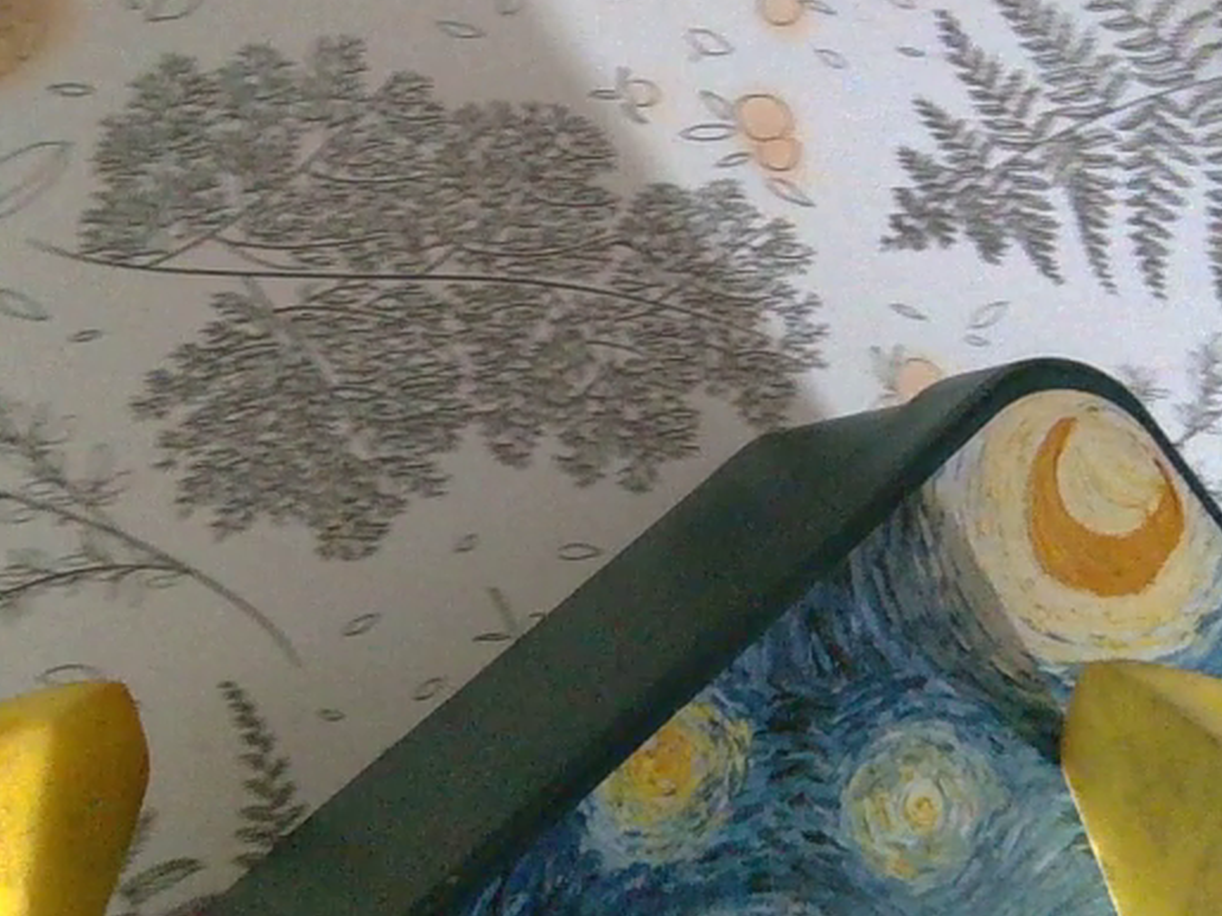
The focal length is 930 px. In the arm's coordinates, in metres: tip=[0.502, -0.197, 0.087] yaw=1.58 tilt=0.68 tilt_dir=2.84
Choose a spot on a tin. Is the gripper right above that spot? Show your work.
Tin: at (599, 689)
Where the gripper would land: (602, 719)
Gap right in the picture ≈ 0.001 m
Gap up in the picture ≈ 0.002 m
Picture right, in the arm's axes = (cos(yaw), sin(yaw)) = (cos(1.58), sin(1.58)) = (-0.009, 1.000)
Picture up, in the arm's axes = (-sin(yaw), cos(yaw)) = (-1.000, -0.009)
Move = gap right × picture right + gap up × picture up = 0.001 × (-0.009, 1.000) + 0.002 × (-1.000, -0.009) = (-0.002, 0.001) m
Goal = tip + move = (0.502, -0.197) + (-0.002, 0.001) = (0.500, -0.196) m
Length of the move = √((-0.002)² + 0.001²) = 0.002 m
Lined up (within 0.02 m)? 0.002 < 0.02, so yes
